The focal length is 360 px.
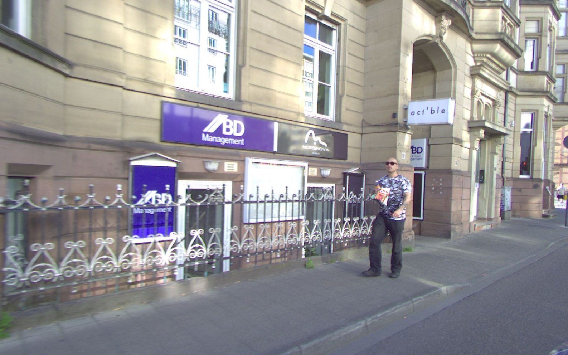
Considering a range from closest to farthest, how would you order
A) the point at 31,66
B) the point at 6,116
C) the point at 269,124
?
1. the point at 6,116
2. the point at 31,66
3. the point at 269,124

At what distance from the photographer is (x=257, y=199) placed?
5073 mm

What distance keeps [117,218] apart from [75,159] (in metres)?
0.84

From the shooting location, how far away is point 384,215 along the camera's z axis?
5.47 meters

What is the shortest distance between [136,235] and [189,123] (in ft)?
5.70

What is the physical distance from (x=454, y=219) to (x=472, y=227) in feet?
4.34

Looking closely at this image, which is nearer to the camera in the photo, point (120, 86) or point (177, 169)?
point (120, 86)

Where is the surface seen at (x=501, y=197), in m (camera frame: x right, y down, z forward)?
(8.92, 0.80, 15.09)

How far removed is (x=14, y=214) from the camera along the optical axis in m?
3.66

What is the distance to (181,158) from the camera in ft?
17.0

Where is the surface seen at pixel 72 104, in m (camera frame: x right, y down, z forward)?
(-2.52, -0.83, 4.11)

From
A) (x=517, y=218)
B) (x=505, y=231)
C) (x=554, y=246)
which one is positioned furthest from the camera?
(x=517, y=218)

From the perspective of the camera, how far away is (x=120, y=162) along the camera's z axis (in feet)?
14.6

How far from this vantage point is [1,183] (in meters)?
3.04

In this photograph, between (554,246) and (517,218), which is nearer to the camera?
(554,246)

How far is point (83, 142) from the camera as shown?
4142 millimetres

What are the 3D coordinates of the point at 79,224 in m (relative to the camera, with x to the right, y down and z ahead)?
(-2.44, 0.54, 4.12)

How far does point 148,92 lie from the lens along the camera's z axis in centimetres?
486

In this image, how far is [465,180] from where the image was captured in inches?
408

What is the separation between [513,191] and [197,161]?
14865 millimetres

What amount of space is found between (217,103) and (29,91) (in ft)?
8.64

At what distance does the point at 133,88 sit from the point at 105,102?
446 millimetres

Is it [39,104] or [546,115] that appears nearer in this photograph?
[39,104]
